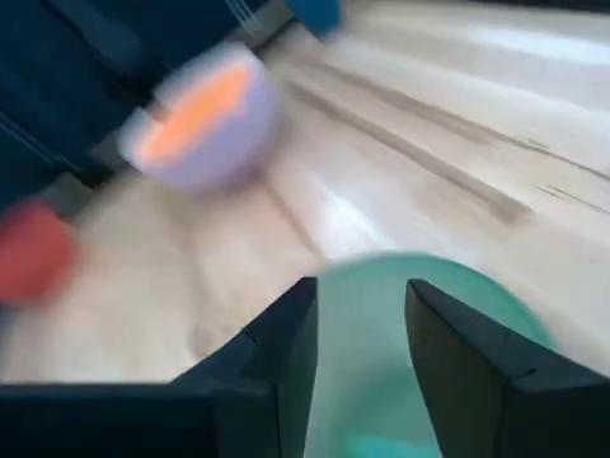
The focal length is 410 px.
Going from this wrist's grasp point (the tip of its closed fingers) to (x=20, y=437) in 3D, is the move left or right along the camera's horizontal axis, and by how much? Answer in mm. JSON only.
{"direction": "left", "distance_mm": 39}

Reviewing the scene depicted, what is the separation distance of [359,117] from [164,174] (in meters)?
0.209

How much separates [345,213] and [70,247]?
45.6cm

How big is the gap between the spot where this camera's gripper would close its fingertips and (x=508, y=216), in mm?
200

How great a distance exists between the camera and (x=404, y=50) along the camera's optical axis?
0.468 metres

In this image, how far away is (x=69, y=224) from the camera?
2.326 feet

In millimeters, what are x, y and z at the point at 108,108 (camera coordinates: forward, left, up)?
(1531, 712, 437)

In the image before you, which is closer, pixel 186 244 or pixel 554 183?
pixel 554 183

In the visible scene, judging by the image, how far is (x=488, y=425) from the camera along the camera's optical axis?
6.2 centimetres

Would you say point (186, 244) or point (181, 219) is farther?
point (181, 219)

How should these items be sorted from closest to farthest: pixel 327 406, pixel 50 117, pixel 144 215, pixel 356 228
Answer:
pixel 327 406
pixel 356 228
pixel 144 215
pixel 50 117

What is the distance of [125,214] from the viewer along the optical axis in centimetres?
60.9

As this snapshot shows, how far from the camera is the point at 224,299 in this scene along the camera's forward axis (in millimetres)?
373

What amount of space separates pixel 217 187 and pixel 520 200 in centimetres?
34.5

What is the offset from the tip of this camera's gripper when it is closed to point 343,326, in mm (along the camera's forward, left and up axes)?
(176, -11, -48)

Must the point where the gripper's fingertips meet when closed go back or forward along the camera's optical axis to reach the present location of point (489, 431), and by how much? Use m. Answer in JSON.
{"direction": "back", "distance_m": 0.046}

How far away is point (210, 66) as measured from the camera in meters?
0.535

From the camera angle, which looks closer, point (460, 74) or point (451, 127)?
point (451, 127)

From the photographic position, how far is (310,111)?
1.637ft

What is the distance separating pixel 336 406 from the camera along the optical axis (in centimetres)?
25.0

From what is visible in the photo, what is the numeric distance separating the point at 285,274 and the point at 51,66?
146.8cm

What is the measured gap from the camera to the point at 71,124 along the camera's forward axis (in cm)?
153.4

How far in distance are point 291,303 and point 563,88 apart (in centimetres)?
32.3

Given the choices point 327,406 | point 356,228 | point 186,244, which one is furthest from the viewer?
point 186,244

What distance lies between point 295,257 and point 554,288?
0.199 meters

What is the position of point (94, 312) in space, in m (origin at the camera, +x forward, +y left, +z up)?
(0.483, 0.241, -0.095)

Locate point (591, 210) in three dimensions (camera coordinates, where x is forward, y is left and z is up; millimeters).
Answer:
(238, -172, 11)
